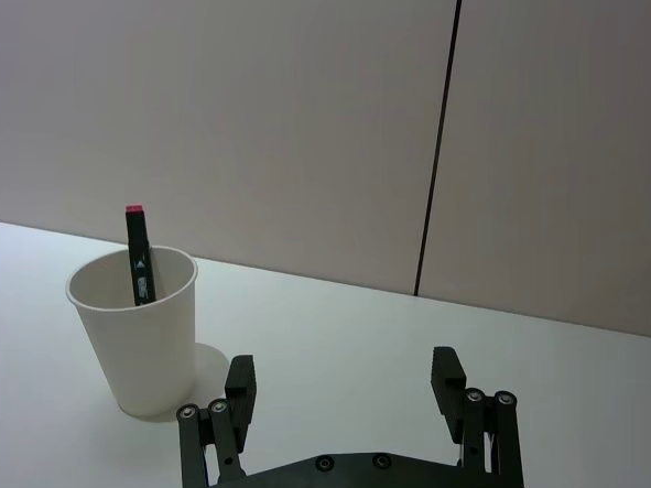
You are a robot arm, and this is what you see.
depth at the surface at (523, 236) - 43.9 cm
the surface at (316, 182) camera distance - 47.7 cm
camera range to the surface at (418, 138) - 42.5 cm
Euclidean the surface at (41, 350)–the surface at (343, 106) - 37.3 cm
